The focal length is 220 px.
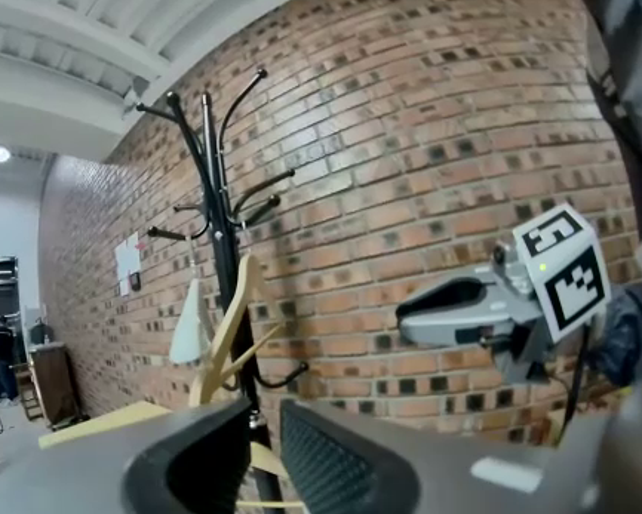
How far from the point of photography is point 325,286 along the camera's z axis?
590 mm

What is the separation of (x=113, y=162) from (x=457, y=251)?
1892 millimetres

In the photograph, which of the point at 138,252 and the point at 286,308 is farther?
the point at 138,252

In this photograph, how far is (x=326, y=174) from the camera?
2.009 feet

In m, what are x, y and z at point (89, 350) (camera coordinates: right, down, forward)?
(-1.945, 0.746, 1.150)

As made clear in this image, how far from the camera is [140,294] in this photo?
0.867m

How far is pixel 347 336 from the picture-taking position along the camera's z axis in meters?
0.560

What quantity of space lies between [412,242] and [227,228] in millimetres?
411

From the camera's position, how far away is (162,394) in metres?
0.783

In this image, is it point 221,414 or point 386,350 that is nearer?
point 221,414

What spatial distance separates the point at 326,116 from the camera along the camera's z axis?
626 millimetres

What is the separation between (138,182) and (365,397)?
1.393 meters

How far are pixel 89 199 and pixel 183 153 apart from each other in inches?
51.97

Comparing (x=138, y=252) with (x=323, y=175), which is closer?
(x=323, y=175)

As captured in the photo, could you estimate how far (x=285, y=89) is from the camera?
67.8cm

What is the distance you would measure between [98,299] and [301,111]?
5.594ft

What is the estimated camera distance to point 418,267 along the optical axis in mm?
525

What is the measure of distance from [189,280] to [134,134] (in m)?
1.099

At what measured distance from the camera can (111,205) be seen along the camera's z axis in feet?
3.405

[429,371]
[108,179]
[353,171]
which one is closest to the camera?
[429,371]

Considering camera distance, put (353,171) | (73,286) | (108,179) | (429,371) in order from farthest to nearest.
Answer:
(73,286), (108,179), (353,171), (429,371)

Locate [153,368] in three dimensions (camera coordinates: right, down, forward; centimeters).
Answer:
(-81.3, 54.0, 80.9)

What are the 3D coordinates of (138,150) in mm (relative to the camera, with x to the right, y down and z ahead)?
(-977, -659, 965)
